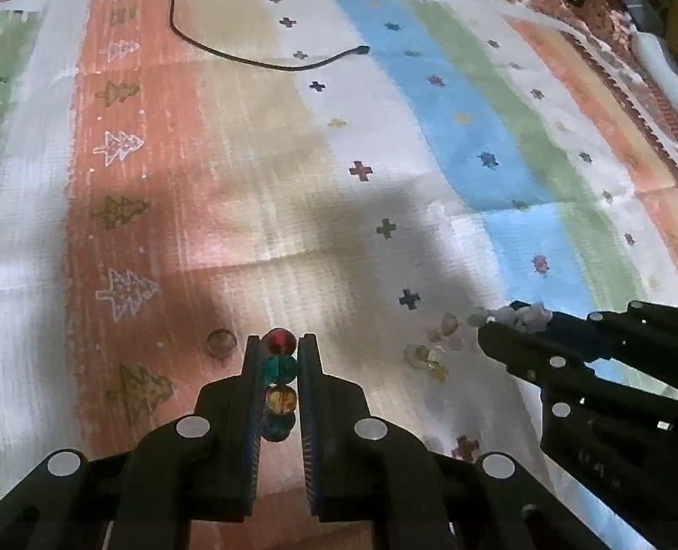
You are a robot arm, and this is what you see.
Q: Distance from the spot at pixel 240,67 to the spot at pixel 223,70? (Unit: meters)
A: 0.017 meters.
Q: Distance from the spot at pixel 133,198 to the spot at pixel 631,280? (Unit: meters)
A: 0.483 meters.
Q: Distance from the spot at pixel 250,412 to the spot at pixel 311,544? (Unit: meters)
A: 0.168 meters.
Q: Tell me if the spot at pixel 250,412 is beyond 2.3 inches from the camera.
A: Yes.
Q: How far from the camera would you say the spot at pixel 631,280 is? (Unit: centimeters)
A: 37.2 centimeters.
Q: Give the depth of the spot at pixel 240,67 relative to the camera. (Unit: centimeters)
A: 35.3 centimeters.
